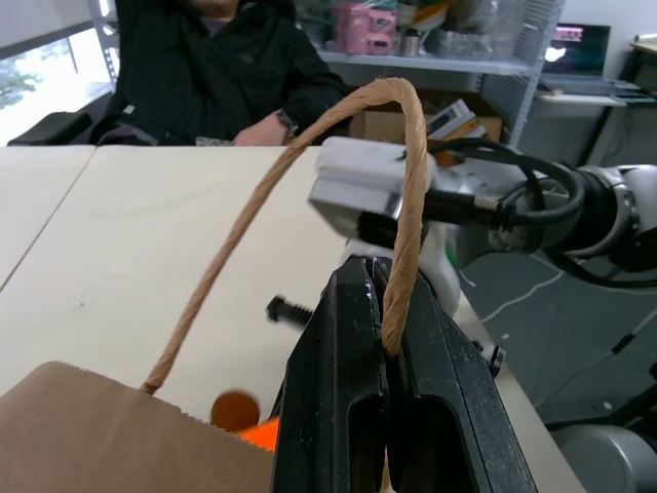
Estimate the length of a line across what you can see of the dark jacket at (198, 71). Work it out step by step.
Physical size ≈ 48.0 cm
Endpoints: (120, 71), (330, 71)
Size in the image = 330 - 120 = 210 px
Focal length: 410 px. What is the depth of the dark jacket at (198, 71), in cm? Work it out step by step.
Depth = focal length · physical size / size in the image = 410 · 48.0 / 210 = 93.7 cm
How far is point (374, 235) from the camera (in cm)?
16.4
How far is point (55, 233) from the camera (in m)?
0.405
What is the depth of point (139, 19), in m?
0.925
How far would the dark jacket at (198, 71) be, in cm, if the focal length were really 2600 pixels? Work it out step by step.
Depth = focal length · physical size / size in the image = 2600 · 48.0 / 210 = 594.3 cm
